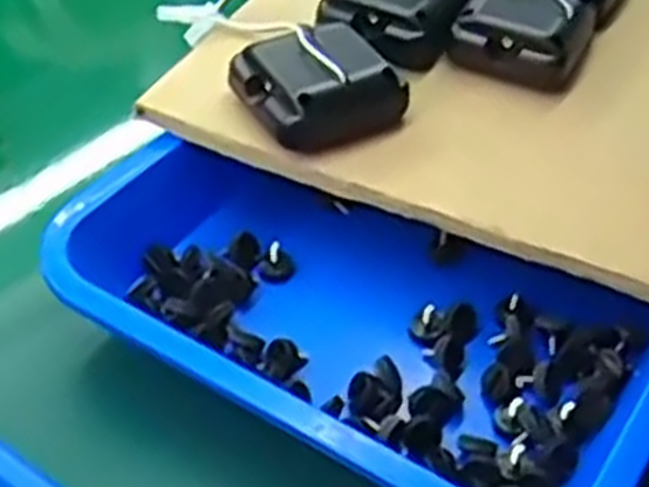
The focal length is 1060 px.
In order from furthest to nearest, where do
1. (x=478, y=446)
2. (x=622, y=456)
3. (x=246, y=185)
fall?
(x=246, y=185)
(x=478, y=446)
(x=622, y=456)

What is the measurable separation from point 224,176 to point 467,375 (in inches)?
5.95

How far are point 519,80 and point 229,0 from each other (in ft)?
0.538

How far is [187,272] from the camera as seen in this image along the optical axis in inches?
19.42

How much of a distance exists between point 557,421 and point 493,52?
0.194 metres

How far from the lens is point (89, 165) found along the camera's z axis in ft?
1.888

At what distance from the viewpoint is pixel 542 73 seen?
532mm

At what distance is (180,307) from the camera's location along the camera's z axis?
476 mm

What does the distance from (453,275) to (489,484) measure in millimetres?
132

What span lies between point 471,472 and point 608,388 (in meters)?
0.073

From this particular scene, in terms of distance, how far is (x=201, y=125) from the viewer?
0.503 meters

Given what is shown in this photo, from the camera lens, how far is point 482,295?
1.677ft

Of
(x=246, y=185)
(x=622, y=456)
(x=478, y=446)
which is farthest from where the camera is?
(x=246, y=185)

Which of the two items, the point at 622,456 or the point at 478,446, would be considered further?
the point at 478,446

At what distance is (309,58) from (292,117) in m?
0.039

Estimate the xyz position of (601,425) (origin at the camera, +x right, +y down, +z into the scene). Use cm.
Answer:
(11.6, 7.6, 44.3)

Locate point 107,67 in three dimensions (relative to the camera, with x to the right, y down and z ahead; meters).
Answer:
(-0.183, -0.149, 0.896)

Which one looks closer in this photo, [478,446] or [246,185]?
[478,446]

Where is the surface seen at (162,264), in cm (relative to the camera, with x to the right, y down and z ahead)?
(-7.5, 0.9, 49.8)

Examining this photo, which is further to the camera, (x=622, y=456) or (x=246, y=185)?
(x=246, y=185)

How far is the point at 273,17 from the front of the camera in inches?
22.20

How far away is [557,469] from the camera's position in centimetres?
42.1

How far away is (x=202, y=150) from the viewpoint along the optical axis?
0.512 meters
